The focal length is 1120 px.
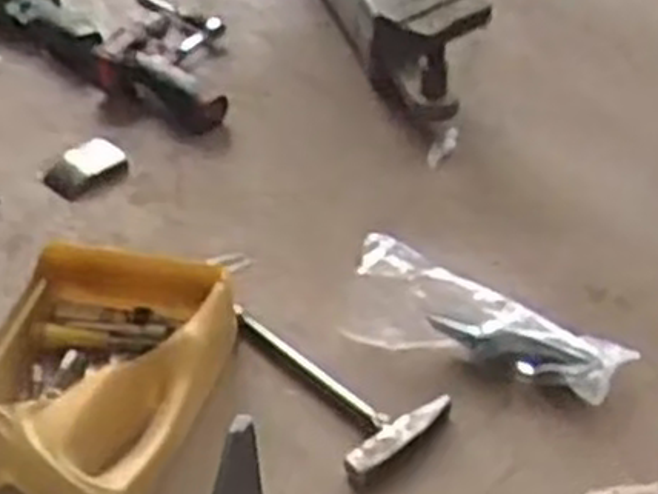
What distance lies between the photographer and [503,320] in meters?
1.132

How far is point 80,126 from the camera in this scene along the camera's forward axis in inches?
57.83

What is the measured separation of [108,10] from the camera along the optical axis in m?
1.704

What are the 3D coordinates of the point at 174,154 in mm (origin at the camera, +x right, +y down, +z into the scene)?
(-191, -114, 1396)

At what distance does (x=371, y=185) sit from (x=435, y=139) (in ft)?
0.415

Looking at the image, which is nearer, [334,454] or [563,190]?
[334,454]

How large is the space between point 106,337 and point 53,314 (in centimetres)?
6.2

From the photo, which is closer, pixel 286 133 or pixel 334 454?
pixel 334 454

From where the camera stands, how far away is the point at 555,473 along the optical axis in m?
1.019

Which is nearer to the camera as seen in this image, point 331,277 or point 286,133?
point 331,277

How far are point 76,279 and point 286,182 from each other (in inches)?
12.53

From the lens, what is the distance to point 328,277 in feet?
4.087

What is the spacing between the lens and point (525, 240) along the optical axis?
1.306 metres

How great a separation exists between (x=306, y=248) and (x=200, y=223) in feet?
0.415

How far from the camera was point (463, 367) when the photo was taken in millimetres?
1130

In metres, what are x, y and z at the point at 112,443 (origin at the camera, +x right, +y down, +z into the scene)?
(-0.189, 0.173, 0.994)

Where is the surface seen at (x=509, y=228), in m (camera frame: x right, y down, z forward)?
(0.216, -0.022, 1.324)

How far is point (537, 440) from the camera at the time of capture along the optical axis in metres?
1.052

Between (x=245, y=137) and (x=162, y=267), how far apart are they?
34.7 cm

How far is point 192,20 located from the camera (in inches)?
66.03

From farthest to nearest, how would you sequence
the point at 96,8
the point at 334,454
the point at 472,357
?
the point at 96,8 > the point at 472,357 > the point at 334,454

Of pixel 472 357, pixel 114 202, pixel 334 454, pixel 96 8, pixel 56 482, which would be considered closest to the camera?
pixel 56 482

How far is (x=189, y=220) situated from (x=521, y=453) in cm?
48.9
